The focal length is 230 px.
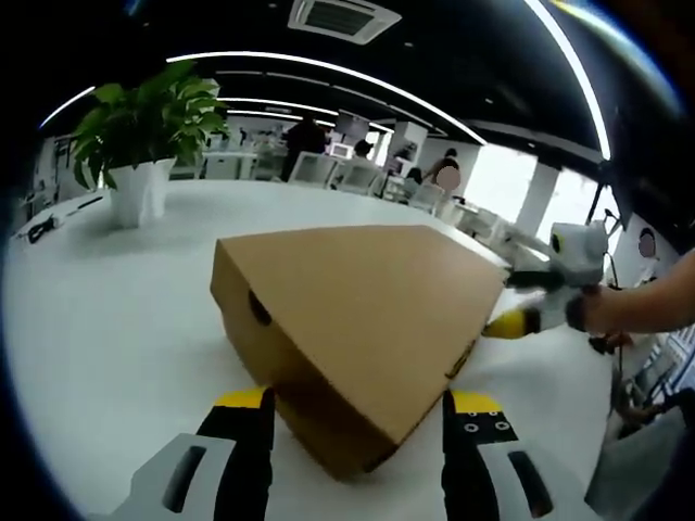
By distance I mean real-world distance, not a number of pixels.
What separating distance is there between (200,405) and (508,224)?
4.950m

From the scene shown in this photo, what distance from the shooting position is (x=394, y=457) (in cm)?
13.0

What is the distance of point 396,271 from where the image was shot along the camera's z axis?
0.160 m

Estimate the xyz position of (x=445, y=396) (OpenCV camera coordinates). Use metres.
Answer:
(0.043, 0.056, 0.100)

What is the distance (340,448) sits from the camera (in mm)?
85

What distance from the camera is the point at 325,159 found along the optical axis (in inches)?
74.35

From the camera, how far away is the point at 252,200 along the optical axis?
1.850ft

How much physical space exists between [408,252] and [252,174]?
9.973 feet

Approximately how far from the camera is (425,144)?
5365mm

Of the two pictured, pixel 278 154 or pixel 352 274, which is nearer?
pixel 352 274

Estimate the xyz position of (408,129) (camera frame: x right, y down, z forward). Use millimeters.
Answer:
(1272, -3957, 4796)

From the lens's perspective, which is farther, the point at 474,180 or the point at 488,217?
the point at 474,180

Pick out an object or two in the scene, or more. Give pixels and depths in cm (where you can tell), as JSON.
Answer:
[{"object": "round white table", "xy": [119, 315]}, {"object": "closed brown cardboard shoe box", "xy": [348, 315], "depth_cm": 10.8}, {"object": "potted green plant", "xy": [141, 136]}]

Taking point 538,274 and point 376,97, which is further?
point 376,97

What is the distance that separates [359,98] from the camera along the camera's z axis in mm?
4033

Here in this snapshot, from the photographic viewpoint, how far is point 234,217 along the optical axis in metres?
0.427

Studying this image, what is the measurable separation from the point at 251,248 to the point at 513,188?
516.0 centimetres

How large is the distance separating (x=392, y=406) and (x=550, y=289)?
264mm
